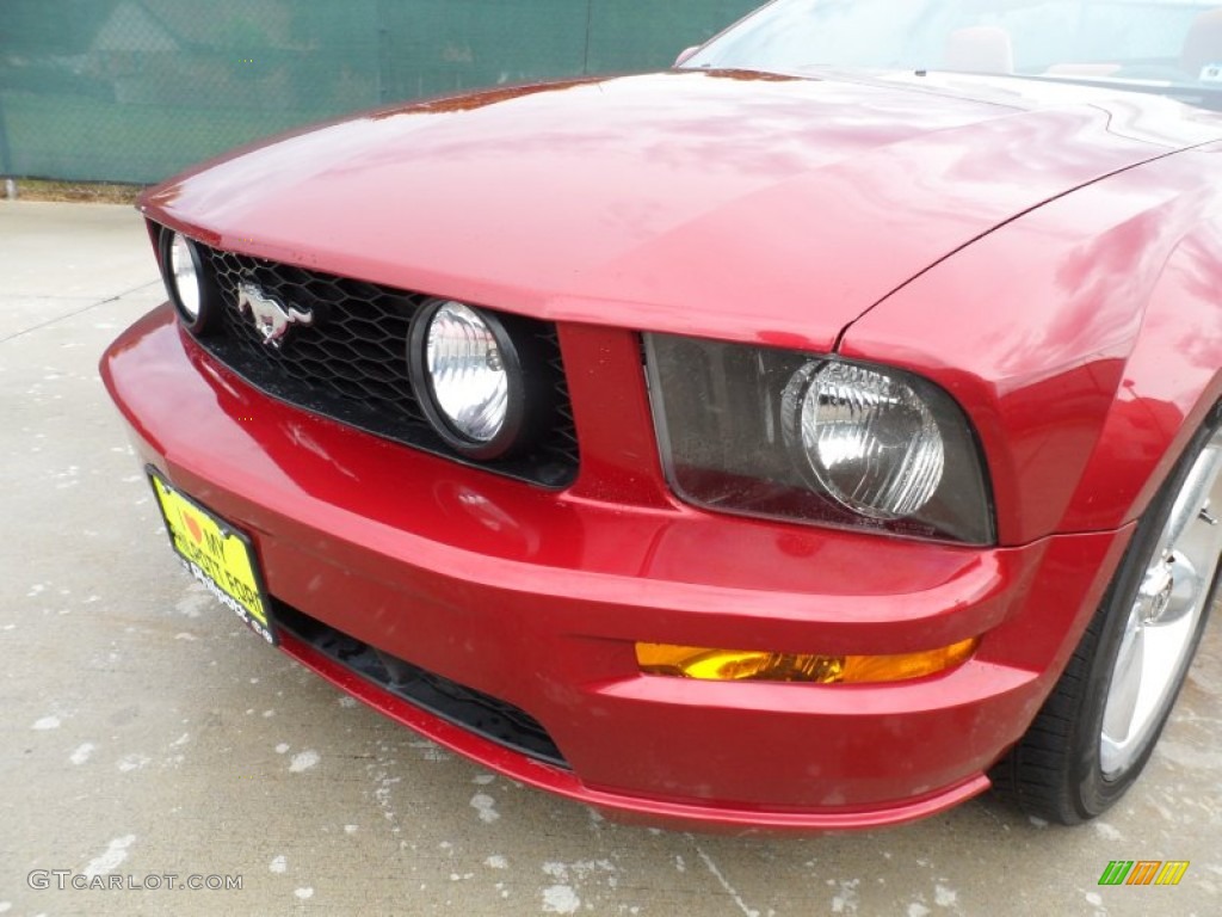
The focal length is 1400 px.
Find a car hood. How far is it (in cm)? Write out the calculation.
Position in the image: (664, 196)
Edge pixels: (158, 217), (1184, 145)
Span in the image = √((1184 − 158)² + (217 − 145)²) = 1029 px
Real span ≈ 125.3 cm
Depth = focal length × real span / span in the image = 1400 × 125.3 / 1029 = 170.5 cm
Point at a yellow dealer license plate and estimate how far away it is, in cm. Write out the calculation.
Position in the image: (215, 557)
Edge pixels: (148, 468), (275, 642)
Span in the image = √((275 − 148)² + (642 − 468)²) = 215 px
Real span ≈ 28.7 cm
Depth = focal length × real span / span in the image = 1400 × 28.7 / 215 = 186.9 cm
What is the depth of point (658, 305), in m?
1.45
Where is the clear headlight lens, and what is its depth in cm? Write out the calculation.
Position in the image: (816, 441)
Edge pixels: (650, 394), (987, 490)
Span in the image = √((987 − 650)² + (490 − 394)²) = 350 px
Real span ≈ 37.0 cm
Depth = focal length × real span / span in the image = 1400 × 37.0 / 350 = 148.0 cm
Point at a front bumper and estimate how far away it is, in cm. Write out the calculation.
Position in the image: (616, 594)
Edge pixels: (147, 461), (1019, 725)
Span in the image = √((1019 − 147)² + (725 − 461)²) = 911 px
Real span ≈ 99.0 cm
Depth = focal length × real span / span in the image = 1400 × 99.0 / 911 = 152.1 cm
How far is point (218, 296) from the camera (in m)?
2.08
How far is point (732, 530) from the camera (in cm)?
149.4
